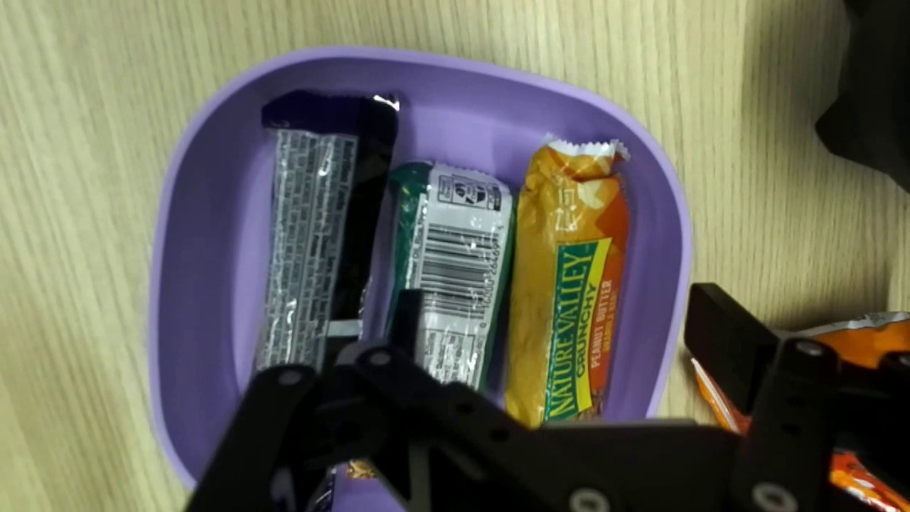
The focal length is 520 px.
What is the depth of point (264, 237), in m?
0.20
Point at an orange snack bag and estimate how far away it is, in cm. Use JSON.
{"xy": [573, 210], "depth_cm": 17.1}
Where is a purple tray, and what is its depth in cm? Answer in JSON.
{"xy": [481, 109], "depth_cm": 19.2}
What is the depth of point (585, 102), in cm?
17.1
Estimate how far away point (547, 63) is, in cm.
19.7
